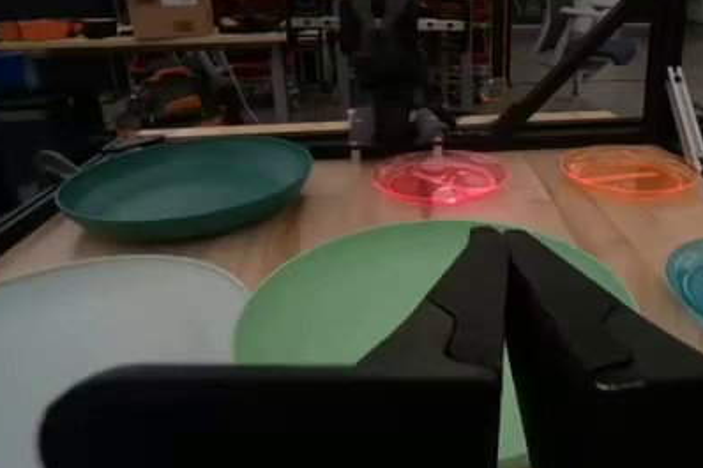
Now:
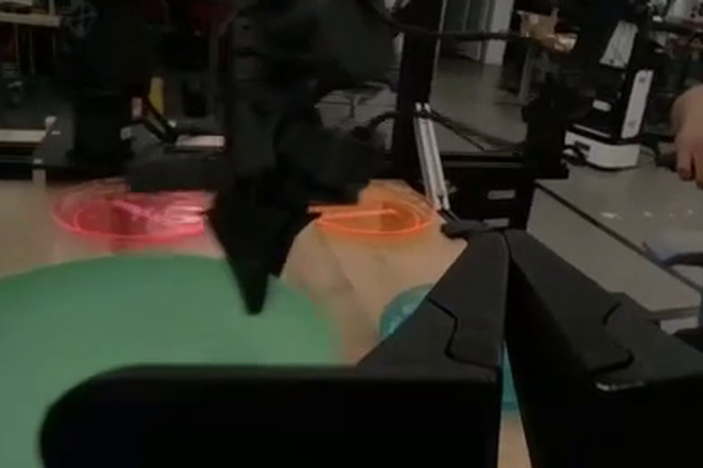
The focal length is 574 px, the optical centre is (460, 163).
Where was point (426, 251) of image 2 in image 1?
[696, 209]
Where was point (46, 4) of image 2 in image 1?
[315, 21]
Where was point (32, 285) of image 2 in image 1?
[377, 235]
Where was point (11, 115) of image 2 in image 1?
[294, 116]
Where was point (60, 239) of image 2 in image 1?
[383, 202]
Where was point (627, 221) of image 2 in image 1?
out of view
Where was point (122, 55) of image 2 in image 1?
[410, 50]
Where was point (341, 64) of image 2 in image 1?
moved
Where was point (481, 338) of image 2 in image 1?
on the gripper
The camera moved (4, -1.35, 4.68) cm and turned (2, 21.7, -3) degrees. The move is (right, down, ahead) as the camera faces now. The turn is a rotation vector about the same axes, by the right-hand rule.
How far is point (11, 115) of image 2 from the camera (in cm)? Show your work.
Same point in image 1: (294, 116)
Lens distortion: small
Without the rotation = (294, 116) rotated by (-2, -21.7, 3) degrees = (18, 111)
Parallax in x = 18 − 11 = 7 px, too small to triangulate
Estimated depth ≈ 280.7 cm
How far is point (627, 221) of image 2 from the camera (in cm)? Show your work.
Same point in image 1: out of view, so can't triangulate
Estimated depth ≈ 318.9 cm
